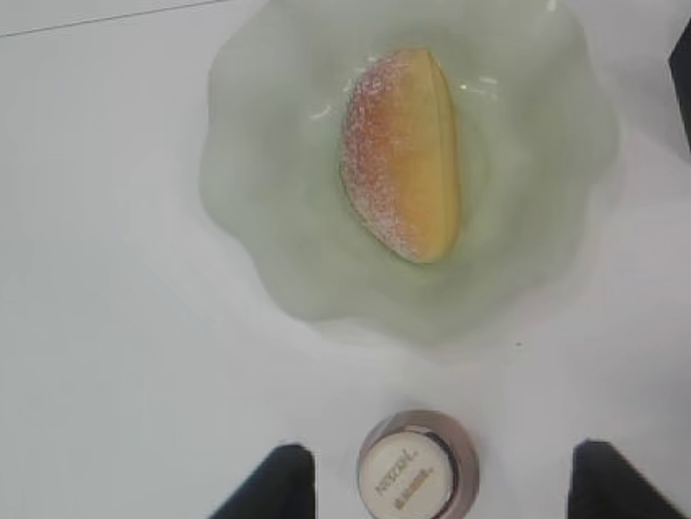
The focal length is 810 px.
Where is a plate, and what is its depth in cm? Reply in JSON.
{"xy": [534, 110], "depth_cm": 45.9}
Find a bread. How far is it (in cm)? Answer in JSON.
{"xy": [399, 166], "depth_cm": 41.0}
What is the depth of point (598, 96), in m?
0.42
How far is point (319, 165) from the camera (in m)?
0.47
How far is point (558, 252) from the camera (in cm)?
41.8
